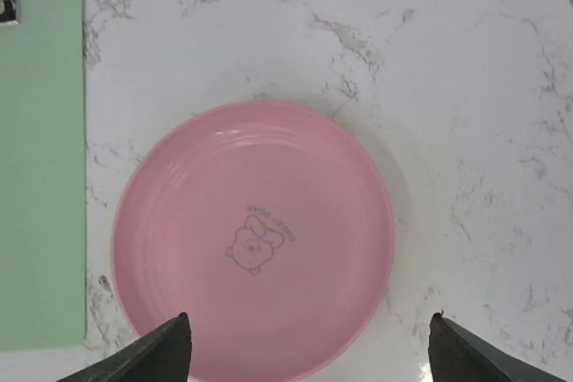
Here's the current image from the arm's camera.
The green clipboard at [6, 81] within 86 centimetres of the fingers' ends? Return a boolean. True
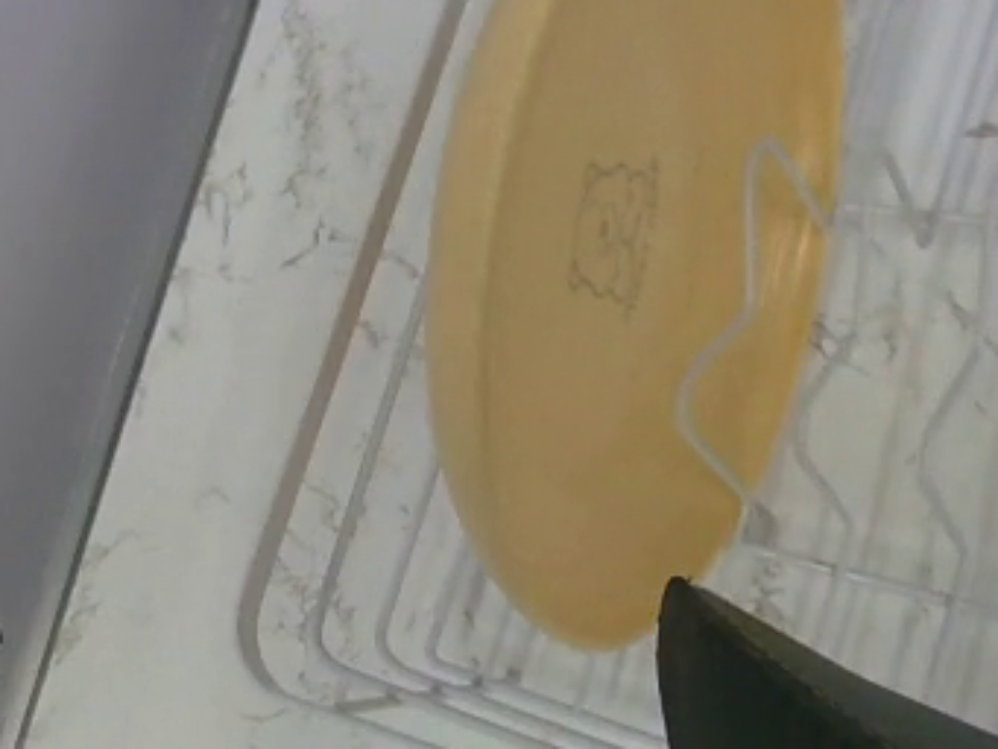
The racked orange plate at [659, 33] within 10 centimetres of the fingers' ends? Return a boolean. False
